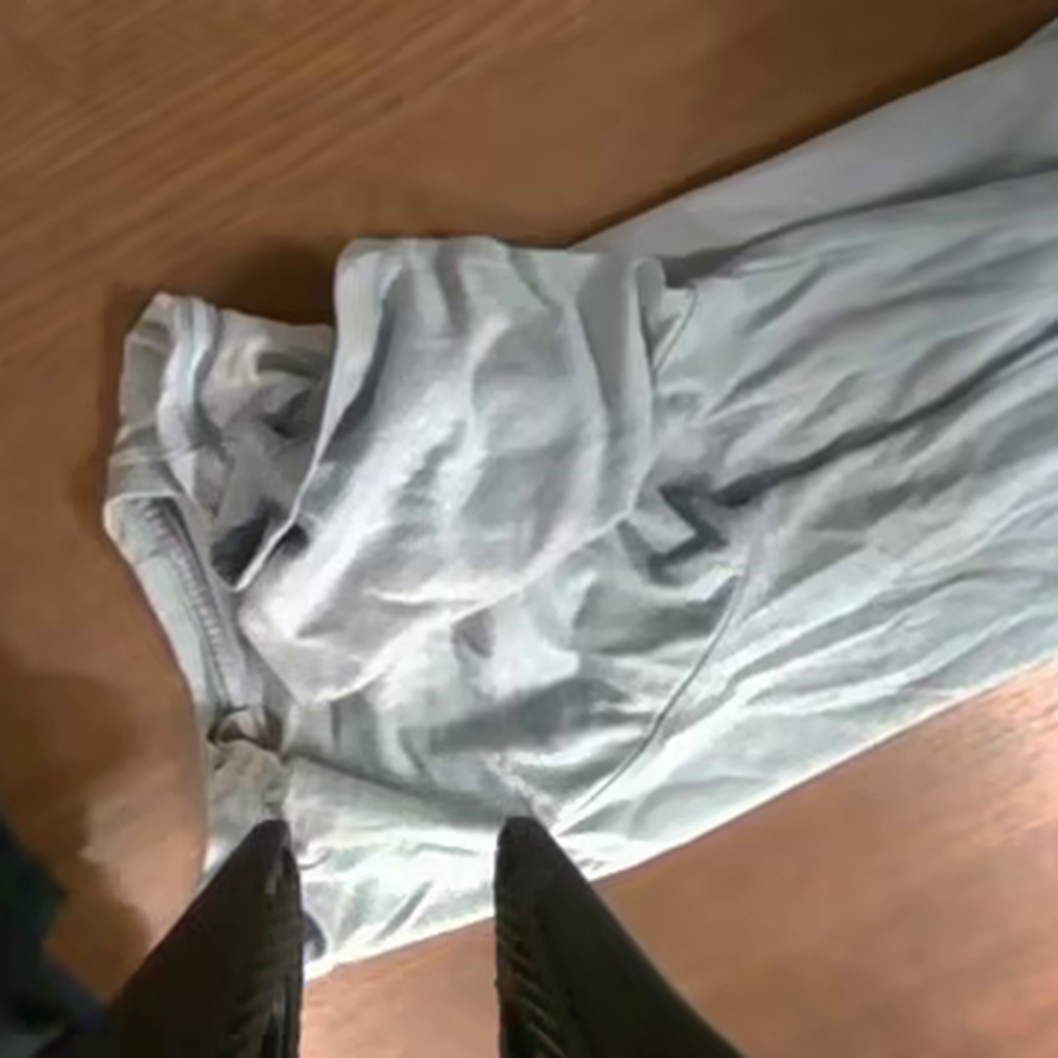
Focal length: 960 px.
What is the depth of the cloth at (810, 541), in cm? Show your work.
True size ≈ 20.6 cm
Edges: (700, 191), (874, 741)
Size in pixels = √((874 − 700)² + (741 − 191)²) = 577 px
Distance = focal length × true size / size in pixels = 960 × 20.6 / 577 = 34.3 cm
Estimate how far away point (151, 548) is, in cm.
32.8
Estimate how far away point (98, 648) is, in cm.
34.0
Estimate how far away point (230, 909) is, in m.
0.074
